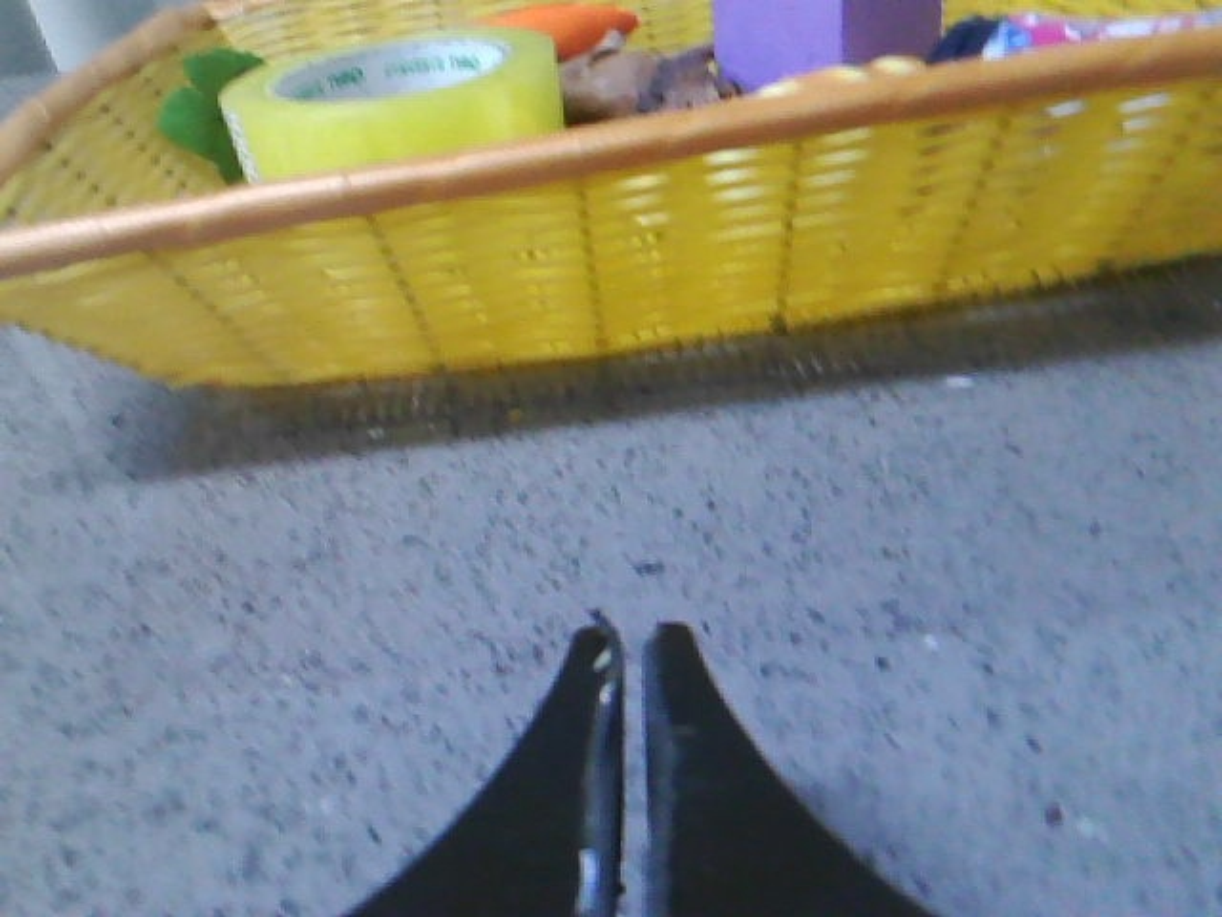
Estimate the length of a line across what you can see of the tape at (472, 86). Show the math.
Real span ≈ 10.8 cm
Opposite edges: (229, 130), (556, 71)
Span in pixels = √((556 − 229)² + (130 − 71)²) = 332 px
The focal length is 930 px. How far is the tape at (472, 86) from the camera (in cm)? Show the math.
Distance = focal length × real span / span in pixels = 930 × 10.8 / 332 = 30.3 cm
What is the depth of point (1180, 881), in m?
0.13
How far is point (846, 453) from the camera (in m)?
0.22
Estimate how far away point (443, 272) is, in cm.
21.6
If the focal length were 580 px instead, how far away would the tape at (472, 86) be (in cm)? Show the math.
Distance = focal length × real span / span in pixels = 580 × 10.8 / 332 = 18.9 cm
